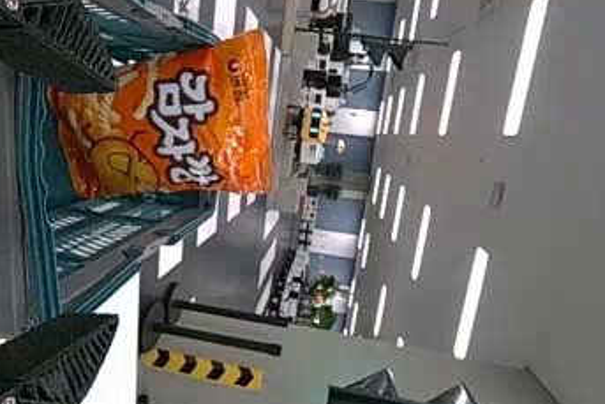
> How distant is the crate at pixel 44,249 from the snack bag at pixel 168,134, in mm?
About 212 millimetres, straight-line.
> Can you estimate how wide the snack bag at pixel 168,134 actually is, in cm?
13.5 centimetres or so.
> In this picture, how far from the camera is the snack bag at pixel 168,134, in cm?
Roughly 38.3 centimetres.
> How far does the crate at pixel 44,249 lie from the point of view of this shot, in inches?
Depth: 7.6 inches.
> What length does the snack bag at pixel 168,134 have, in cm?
It's about 22.6 centimetres long.
